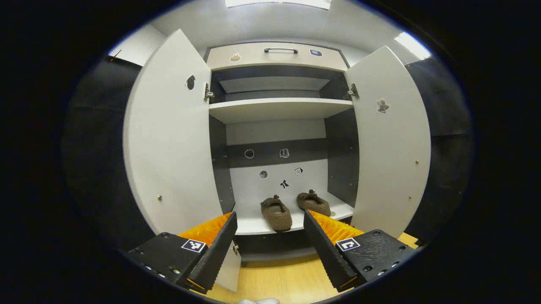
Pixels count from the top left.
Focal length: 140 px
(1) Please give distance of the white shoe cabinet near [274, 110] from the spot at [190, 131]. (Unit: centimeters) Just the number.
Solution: 30.2
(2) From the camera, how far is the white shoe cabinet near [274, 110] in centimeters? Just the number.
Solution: 45.5
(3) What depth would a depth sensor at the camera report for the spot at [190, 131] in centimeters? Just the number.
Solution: 24.6
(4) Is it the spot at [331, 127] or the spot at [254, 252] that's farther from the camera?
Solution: spot at [331, 127]
